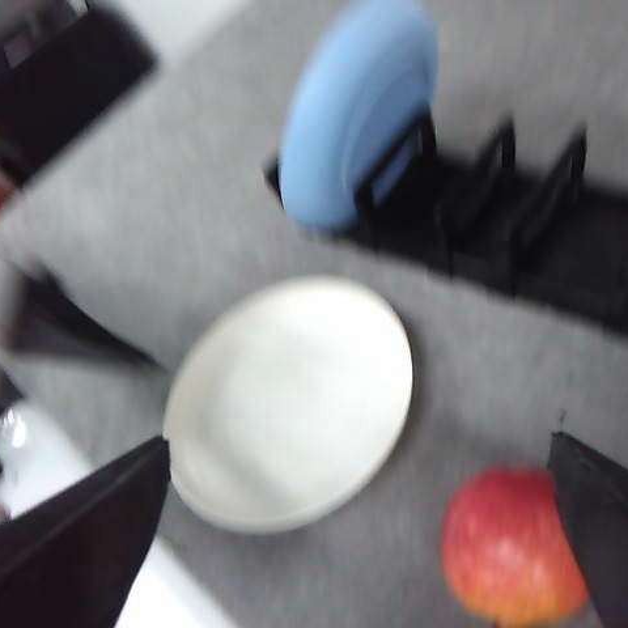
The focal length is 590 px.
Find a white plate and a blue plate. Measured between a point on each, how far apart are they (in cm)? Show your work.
White plate: at (289, 398), depth ≈ 46.0 cm
Blue plate: at (368, 79), depth ≈ 40.1 cm
Difference across the image ≈ 23.3 cm
Depth difference = 46.0 - 40.1 = 5.9 cm
Straight-line distance = √(difference across the image² + depth difference²) = √(23.3² + 5.9²) = 24.0 cm
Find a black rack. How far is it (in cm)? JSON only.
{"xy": [563, 241], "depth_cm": 44.9}
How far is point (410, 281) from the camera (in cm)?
48.9
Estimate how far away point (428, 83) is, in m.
0.482
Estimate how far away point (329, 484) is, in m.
0.398
